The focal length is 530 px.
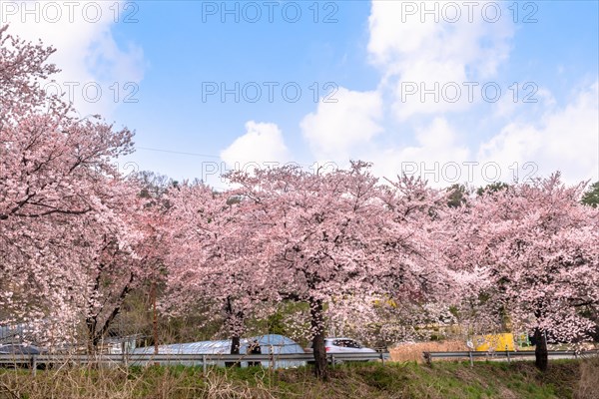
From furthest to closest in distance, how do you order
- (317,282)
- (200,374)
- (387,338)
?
(387,338)
(317,282)
(200,374)

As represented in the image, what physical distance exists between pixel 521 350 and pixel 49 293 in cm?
2226

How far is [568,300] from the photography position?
20391mm

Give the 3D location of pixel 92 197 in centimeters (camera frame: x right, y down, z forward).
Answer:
(-415, -5, 1063)

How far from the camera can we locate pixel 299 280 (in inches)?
604

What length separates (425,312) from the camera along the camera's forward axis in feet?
55.8

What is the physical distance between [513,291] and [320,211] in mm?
9767

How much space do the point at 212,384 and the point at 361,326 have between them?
360 inches

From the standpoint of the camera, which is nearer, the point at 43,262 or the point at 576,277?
the point at 43,262

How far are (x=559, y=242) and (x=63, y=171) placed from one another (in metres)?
17.3

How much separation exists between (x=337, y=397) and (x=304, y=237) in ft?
14.0

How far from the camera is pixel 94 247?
13.0 meters

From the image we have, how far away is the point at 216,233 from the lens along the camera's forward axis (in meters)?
17.2

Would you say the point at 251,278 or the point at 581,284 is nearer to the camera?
the point at 251,278

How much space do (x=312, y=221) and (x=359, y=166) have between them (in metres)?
2.41

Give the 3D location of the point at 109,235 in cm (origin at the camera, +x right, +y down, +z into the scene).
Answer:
(-467, 90, 1304)

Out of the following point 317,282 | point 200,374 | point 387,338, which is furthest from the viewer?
point 387,338

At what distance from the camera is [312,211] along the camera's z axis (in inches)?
576

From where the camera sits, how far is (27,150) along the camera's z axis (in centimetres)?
1080

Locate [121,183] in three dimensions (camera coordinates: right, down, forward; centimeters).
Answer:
(-433, -40, 1288)

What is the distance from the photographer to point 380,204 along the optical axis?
16.4 m

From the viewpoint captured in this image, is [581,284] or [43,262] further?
[581,284]

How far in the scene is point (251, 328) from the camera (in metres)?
17.4
